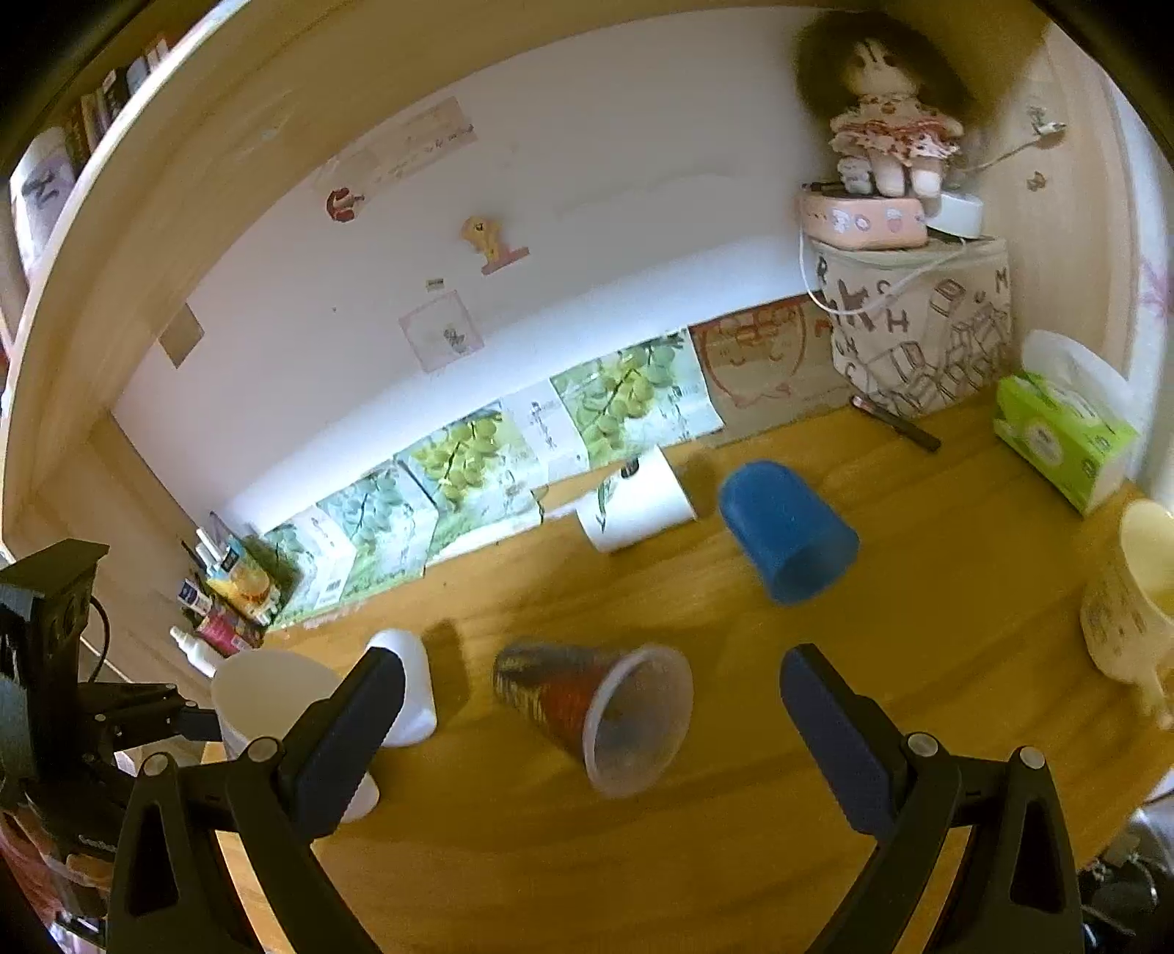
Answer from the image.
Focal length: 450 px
Taking max over x of the image's centre point and the blue cup at pixel (786, 536), which would be picked, the centre or the object?
Answer:
the object
Putting the dark patterned cup at pixel (588, 705) into the spot the blue cup at pixel (786, 536) currently occupies means moving it which way in the image, left or right?
Answer:
right
For someone facing the lens head-on, which arm, left or right, would have to reach across their body to touch the printed bag at pixel (918, 331)?
Answer:
right
